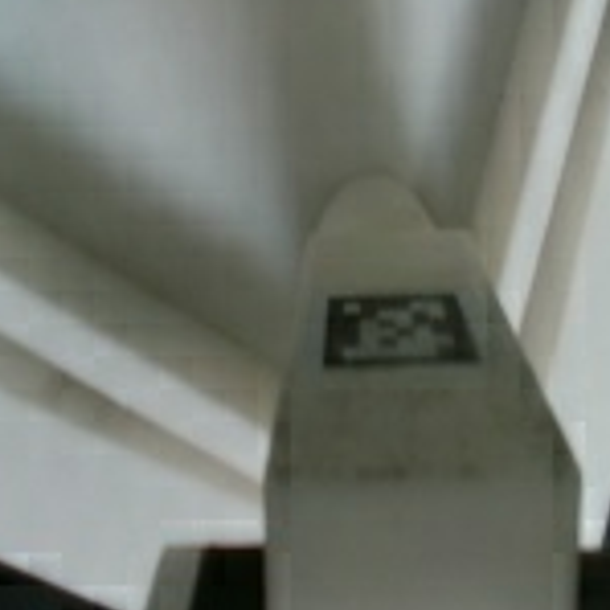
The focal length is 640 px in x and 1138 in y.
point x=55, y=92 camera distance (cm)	15.1
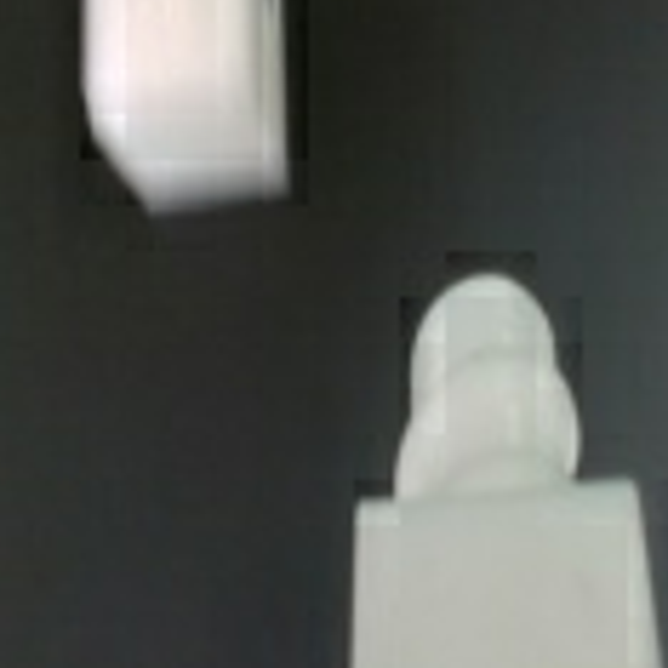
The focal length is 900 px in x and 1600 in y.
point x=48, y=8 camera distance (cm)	20.8
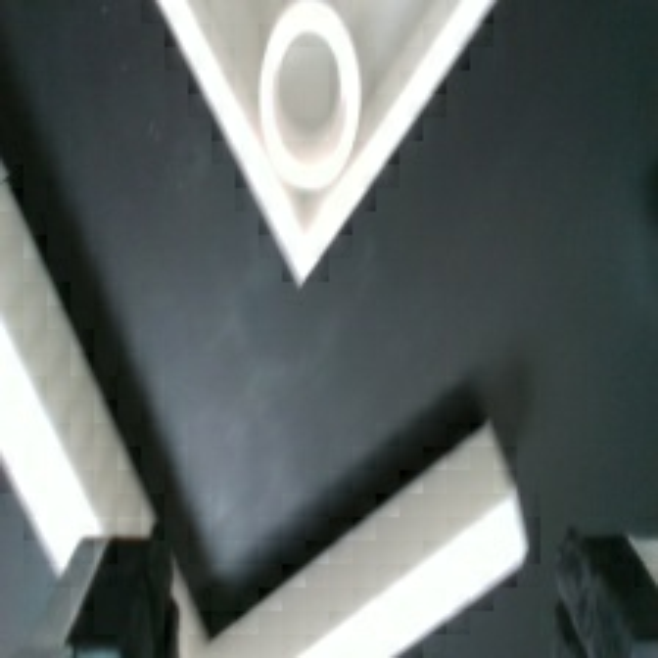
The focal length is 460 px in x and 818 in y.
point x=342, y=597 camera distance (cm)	20.3
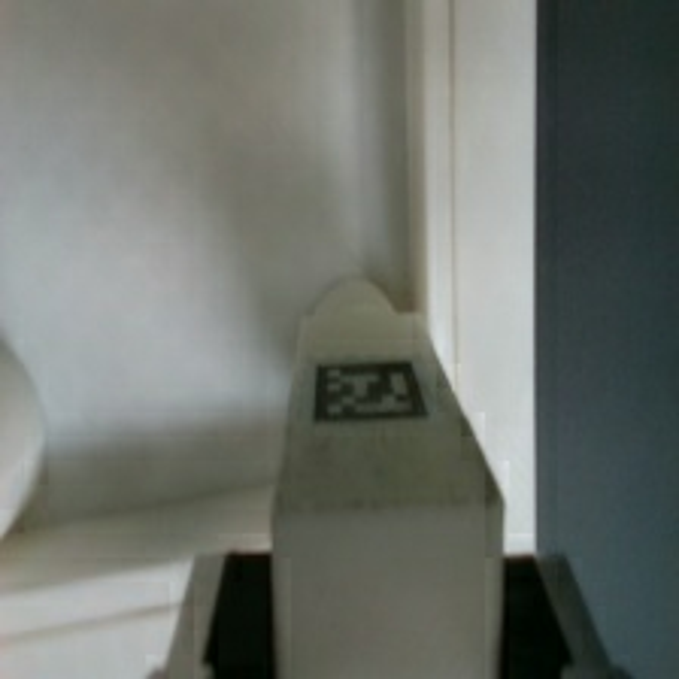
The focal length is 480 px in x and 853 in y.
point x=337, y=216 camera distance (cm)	14.6
